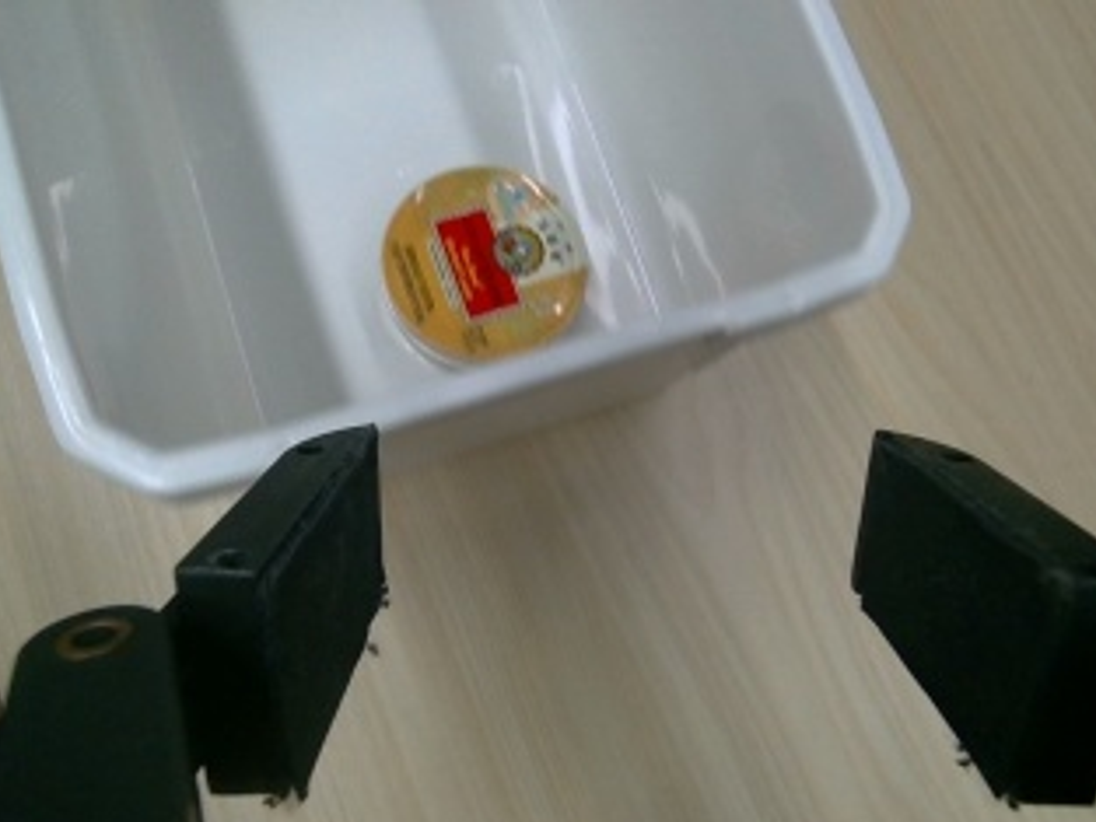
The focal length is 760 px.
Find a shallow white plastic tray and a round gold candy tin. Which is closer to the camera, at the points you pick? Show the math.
Shallow white plastic tray: pixel (208, 134), depth ~ 28.4 cm
Round gold candy tin: pixel (481, 253), depth ~ 25.4 cm
Comparison: 25.4 < 28.4
Closer: round gold candy tin
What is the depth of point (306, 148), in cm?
28.9
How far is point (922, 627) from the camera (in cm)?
8.8
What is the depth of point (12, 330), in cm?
26.0
